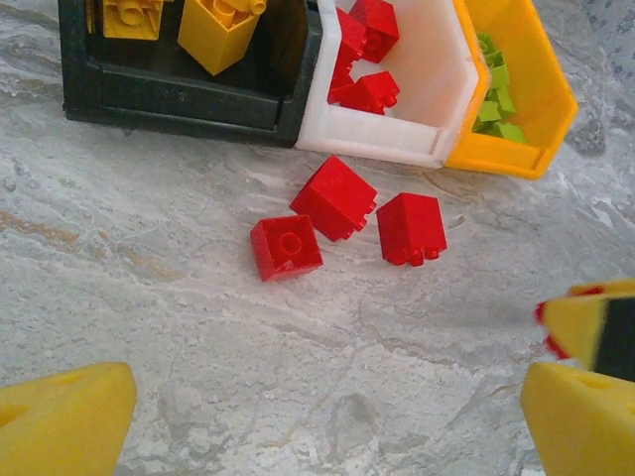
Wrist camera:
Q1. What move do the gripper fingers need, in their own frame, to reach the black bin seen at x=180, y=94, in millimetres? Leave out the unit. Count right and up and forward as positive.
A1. [-76, 53, 141]

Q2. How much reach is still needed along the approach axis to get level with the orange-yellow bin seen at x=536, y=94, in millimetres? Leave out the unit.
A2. 302

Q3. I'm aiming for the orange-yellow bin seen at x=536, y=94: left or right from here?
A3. right

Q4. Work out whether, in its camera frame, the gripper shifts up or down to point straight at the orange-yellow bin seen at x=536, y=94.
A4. up

